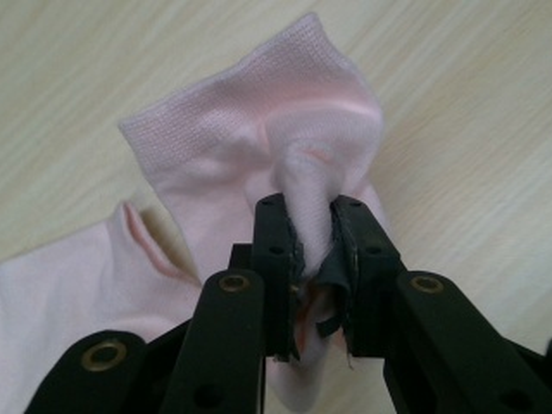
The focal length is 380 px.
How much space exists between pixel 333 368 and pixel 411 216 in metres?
0.065

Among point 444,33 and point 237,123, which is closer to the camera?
point 237,123

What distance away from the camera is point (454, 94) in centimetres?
14.8

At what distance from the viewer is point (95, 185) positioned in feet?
0.523

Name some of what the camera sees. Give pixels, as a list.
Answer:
- pale pink knitted sock (256, 147)

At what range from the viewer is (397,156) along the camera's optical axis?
0.148m

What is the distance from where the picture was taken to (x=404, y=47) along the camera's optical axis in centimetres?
15.3

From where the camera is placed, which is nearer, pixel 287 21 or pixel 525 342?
pixel 525 342

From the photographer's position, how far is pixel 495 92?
0.147 m

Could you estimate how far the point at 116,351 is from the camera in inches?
2.35

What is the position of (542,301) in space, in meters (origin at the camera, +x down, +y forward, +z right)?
(0.034, 0.136, 0.097)

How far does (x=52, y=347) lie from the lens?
5.85 inches

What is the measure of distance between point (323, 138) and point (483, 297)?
0.294 feet

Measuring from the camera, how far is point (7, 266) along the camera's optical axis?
15.7cm

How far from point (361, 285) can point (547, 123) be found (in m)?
0.119

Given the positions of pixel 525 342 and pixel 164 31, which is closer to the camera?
pixel 525 342

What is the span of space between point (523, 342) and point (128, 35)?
7.97 inches

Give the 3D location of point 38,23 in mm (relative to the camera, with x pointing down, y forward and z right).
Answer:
(-85, 172, -110)
